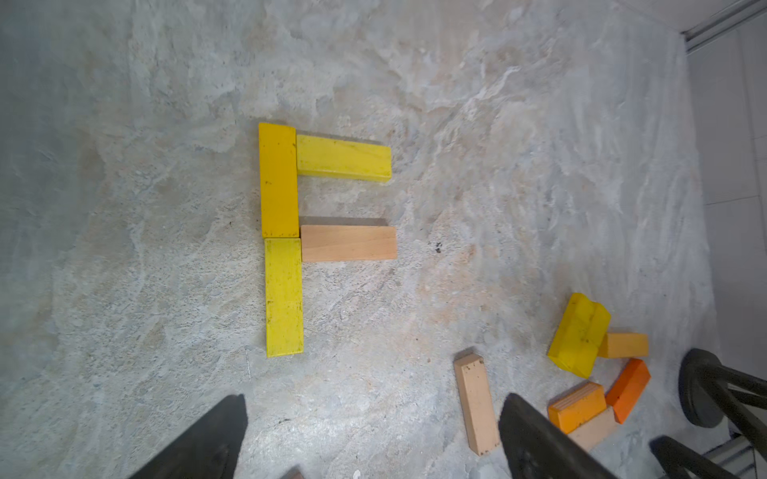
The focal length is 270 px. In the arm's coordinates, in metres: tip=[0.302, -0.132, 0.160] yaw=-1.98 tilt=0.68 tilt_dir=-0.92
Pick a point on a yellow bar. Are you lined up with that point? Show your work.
Yellow bar: at (275, 135)
Where the gripper would land if lowered vertically: (310, 333)
Error right in the image: about -0.035 m
Error up in the image: about 0.155 m
Image right, in the arm's axes = (cos(yaw), sin(yaw)) = (cos(-1.98), sin(-1.98)) = (-0.398, -0.917)
Image up, in the arm's axes = (-sin(yaw), cos(yaw)) = (0.917, -0.398)
Move = error right * image right + error up * image up = -0.035 * (-0.398, -0.917) + 0.155 * (0.917, -0.398) = (0.156, -0.030) m
Target = tip + move = (0.302, -0.132) + (0.156, -0.030) = (0.458, -0.162) m
Length of the move = sqrt(0.156^2 + (-0.030)^2) = 0.159 m
Lined up (within 0.02 m)? 0.159 >= 0.02, so no
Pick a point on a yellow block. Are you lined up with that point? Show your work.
Yellow block: at (336, 158)
Where the gripper would land if lowered vertically: (310, 333)
Error right in the image: about 0.017 m
Error up in the image: about 0.144 m
Image right, in the arm's axes = (cos(yaw), sin(yaw)) = (cos(-1.98), sin(-1.98)) = (-0.398, -0.917)
Image up, in the arm's axes = (-sin(yaw), cos(yaw)) = (0.917, -0.398)
Move = error right * image right + error up * image up = 0.017 * (-0.398, -0.917) + 0.144 * (0.917, -0.398) = (0.125, -0.073) m
Target = tip + move = (0.302, -0.132) + (0.125, -0.073) = (0.427, -0.205) m
Length of the move = sqrt(0.125^2 + (-0.073)^2) = 0.145 m
Lined up (within 0.02 m)? 0.145 >= 0.02, so no
